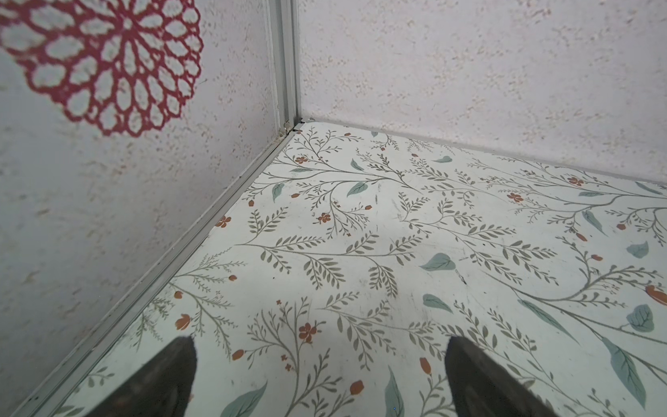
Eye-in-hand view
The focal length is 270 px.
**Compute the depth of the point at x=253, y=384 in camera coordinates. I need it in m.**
roughly 0.180 meters

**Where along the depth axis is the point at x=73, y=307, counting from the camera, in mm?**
roughly 217 millimeters

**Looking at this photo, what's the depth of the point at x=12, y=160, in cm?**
roughly 16.2 centimeters

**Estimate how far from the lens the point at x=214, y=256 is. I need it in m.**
roughly 0.251 meters

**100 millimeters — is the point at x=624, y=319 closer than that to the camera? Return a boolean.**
false

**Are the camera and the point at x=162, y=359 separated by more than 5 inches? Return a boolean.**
false

